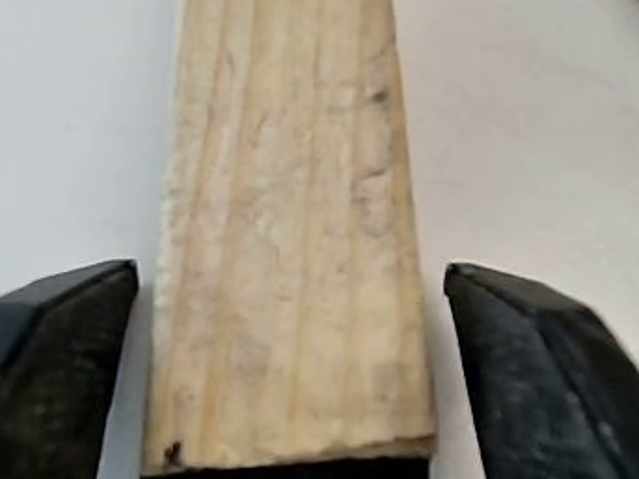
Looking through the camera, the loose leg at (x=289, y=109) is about 0.09m away.
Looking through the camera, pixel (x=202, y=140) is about 0.09m away.
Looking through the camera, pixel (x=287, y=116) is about 0.09m away.
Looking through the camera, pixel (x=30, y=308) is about 0.07m away.
